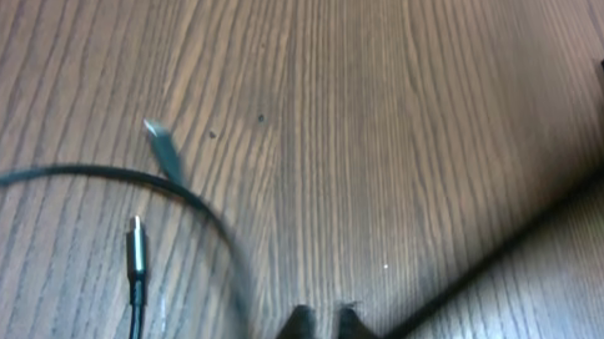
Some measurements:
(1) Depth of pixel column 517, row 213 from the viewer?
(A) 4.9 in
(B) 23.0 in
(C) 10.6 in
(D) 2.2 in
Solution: C
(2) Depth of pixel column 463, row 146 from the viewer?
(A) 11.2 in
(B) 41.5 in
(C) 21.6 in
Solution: A
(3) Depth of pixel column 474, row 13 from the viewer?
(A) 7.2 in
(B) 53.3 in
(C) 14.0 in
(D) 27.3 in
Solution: C
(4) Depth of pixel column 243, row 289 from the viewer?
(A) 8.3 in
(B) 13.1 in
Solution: A
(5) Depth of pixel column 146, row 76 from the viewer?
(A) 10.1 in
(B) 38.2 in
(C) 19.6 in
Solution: A
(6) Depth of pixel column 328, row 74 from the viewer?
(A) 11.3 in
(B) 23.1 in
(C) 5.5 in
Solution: A
